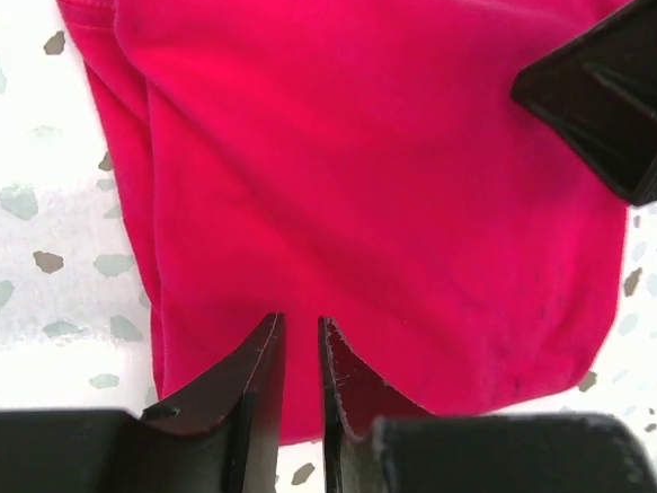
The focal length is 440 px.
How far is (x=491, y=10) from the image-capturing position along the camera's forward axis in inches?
7.34

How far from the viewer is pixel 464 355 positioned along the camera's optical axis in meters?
0.212

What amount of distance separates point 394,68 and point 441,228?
7.2 cm

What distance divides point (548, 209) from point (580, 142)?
7.0cm

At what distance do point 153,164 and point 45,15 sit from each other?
6.8 centimetres

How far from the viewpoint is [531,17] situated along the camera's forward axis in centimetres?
19.4

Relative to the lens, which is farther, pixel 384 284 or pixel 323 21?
pixel 384 284

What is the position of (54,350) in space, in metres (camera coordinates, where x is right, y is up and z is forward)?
(-0.115, -0.044, 0.181)

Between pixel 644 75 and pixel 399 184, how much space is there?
3.55 inches

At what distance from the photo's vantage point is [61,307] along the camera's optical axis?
18.0 cm

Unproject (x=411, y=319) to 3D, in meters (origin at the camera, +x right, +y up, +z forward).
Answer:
(0.038, -0.034, 0.202)

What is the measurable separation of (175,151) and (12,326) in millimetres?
98

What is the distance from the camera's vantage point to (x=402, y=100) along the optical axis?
0.182 m

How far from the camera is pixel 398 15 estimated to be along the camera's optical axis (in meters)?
0.173

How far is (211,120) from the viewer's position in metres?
0.162

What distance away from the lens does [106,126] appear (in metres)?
0.172

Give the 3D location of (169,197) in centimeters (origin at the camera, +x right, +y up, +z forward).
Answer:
(-6.2, 1.9, 17.0)

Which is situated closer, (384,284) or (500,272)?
(384,284)

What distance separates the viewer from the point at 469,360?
8.39 inches

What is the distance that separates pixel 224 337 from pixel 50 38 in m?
0.135

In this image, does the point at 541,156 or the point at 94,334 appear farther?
the point at 541,156
